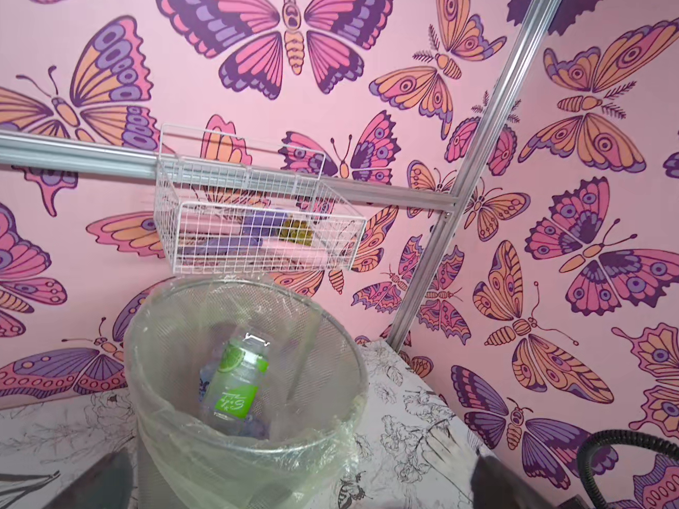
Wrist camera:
range to the lime-green label at (x=234, y=402) from gripper tips	348 millimetres.
